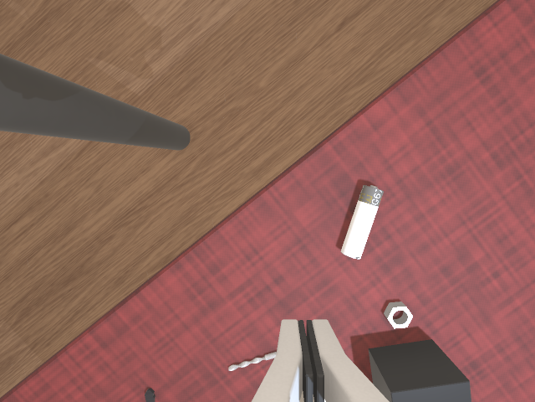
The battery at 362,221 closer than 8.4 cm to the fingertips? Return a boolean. false
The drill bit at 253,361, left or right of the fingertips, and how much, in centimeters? left by 2.7 cm
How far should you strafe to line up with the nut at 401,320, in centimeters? right by 8.2 cm
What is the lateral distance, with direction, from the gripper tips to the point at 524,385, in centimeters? right by 17.9 cm
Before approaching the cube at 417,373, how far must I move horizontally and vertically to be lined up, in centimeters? right by 8.1 cm, down by 7.2 cm
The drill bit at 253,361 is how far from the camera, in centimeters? 25.0 cm
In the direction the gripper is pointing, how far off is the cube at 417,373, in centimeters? 8.7 cm
